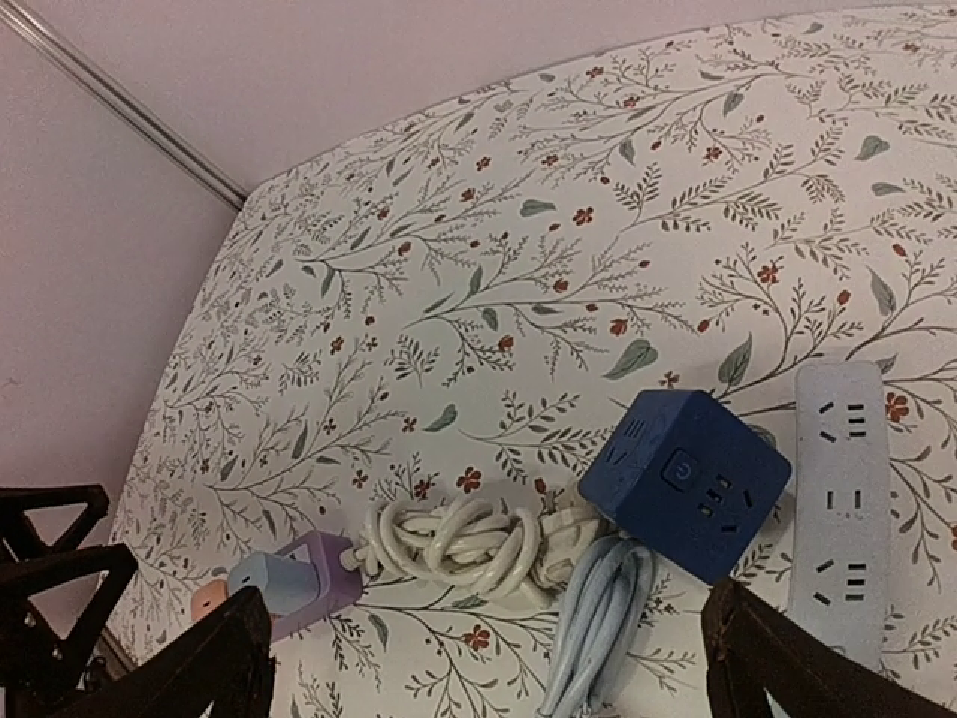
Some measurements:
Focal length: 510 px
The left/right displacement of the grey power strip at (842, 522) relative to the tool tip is 14.9 cm to the right.
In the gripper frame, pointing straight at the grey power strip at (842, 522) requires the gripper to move down.
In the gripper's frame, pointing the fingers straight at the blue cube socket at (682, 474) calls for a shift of 7.2 cm to the right and 2.3 cm down.
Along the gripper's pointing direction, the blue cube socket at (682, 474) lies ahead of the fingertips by 7.4 cm.
